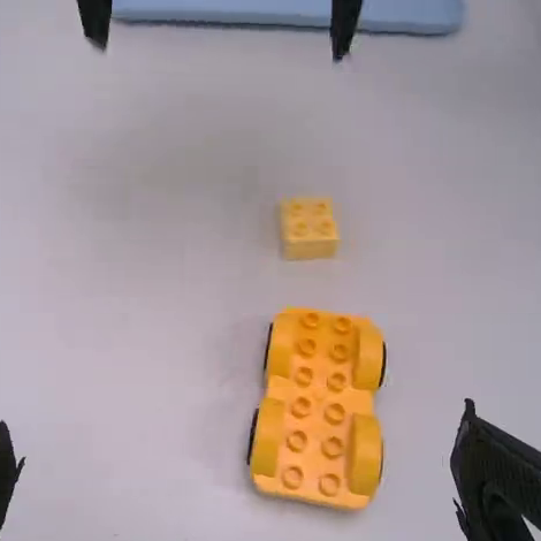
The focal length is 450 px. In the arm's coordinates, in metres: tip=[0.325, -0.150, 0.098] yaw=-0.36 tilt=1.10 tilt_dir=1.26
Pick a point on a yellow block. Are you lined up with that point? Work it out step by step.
Yellow block: pixel (318, 446)
Going straight down, the gripper lands at: (262, 535)
Offset right in the image ≈ 0.028 m
Offset up in the image ≈ 0.033 m
Image right, in the arm's axes = (cos(yaw), sin(yaw)) = (cos(-0.36), sin(-0.36)) = (0.936, -0.352)
Image up, in the arm's axes = (-sin(yaw), cos(yaw)) = (0.352, 0.936)
Move = offset right × image right + offset up × image up = 0.028 × (0.936, -0.352) + 0.033 × (0.352, 0.936) = (0.038, 0.021) m
Goal = tip + move = (0.325, -0.150) + (0.038, 0.021) = (0.363, -0.129) m
Distance to move = √(0.038² + 0.021²) = 0.043 m
Lined up (within 0.02 m)? 0.043 ≥ 0.02, so no
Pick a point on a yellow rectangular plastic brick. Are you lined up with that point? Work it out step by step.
Yellow rectangular plastic brick: pixel (310, 236)
Going straight down, the gripper lands at: (262, 535)
Offset right in the image ≈ 0.038 m
Offset up in the image ≈ 0.161 m
Image right, in the arm's axes = (cos(yaw), sin(yaw)) = (cos(-0.36), sin(-0.36)) = (0.936, -0.352)
Image up, in the arm's axes = (-sin(yaw), cos(yaw)) = (0.352, 0.936)
Move = offset right × image right + offset up × image up = 0.038 × (0.936, -0.352) + 0.161 × (0.352, 0.936) = (0.092, 0.137) m
Goal = tip + move = (0.325, -0.150) + (0.092, 0.137) = (0.417, -0.013) m
Distance to move = √(0.092² + 0.137²) = 0.165 m
Lined up (within 0.02 m)? 0.165 ≥ 0.02, so no
